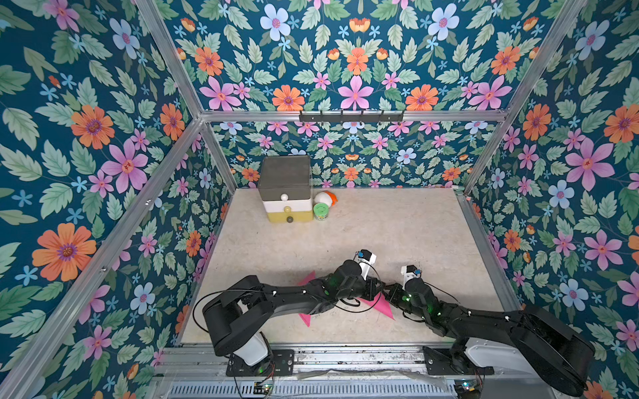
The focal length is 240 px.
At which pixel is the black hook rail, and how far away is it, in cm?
(321, 118), 92.5 cm
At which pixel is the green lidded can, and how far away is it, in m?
(321, 210), 1.070 m
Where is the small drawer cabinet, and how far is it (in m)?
(285, 191), 0.932 m
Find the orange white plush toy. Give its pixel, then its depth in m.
(324, 196), 1.121 m
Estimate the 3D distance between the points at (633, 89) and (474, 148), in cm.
52.7
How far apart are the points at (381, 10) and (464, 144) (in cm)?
62.7
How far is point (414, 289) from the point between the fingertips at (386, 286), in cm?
14.1
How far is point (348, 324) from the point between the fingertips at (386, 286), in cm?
18.3
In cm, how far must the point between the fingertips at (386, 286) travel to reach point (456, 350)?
25.2
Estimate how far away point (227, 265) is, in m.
0.971
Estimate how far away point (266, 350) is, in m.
0.627
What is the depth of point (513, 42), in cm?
77.4
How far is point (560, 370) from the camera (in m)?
0.410
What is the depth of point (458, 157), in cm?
113.0
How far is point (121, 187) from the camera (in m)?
0.641
